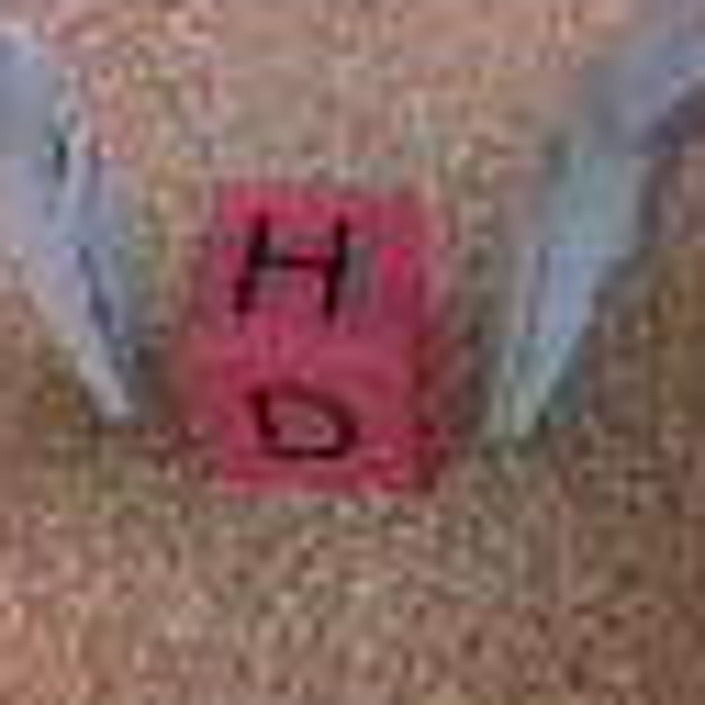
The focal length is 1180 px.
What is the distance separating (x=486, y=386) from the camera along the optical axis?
20.7 centimetres

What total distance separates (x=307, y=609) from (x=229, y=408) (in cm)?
3.4

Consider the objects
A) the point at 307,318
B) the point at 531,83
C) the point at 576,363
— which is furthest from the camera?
the point at 531,83

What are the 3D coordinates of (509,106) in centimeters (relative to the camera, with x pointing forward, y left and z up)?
(25.1, -3.3, 5.2)

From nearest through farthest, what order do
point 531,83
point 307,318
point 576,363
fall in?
point 307,318 → point 576,363 → point 531,83

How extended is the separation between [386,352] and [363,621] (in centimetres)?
4.4

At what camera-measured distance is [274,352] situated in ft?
0.558

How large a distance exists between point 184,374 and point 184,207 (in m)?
0.076

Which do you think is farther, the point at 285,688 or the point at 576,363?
the point at 576,363

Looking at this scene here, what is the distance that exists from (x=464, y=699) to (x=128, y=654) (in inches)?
2.05

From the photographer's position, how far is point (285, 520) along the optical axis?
0.194 meters

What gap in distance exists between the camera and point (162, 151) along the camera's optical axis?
0.832 feet

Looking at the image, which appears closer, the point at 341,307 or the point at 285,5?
the point at 341,307

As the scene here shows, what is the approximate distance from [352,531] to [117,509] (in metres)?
0.040

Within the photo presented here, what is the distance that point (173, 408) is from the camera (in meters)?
0.211

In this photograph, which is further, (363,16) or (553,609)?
(363,16)

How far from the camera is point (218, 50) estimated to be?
27.2 cm

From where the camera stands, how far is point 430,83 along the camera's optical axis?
10.14 inches

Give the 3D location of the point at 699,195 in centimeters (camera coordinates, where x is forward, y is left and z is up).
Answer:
(23.0, -6.7, 3.0)

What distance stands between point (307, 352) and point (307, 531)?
0.037m

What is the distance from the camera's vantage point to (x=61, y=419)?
212 mm

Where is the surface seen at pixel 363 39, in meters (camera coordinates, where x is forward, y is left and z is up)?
(0.269, -0.003, 0.072)

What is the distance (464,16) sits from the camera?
0.271 meters
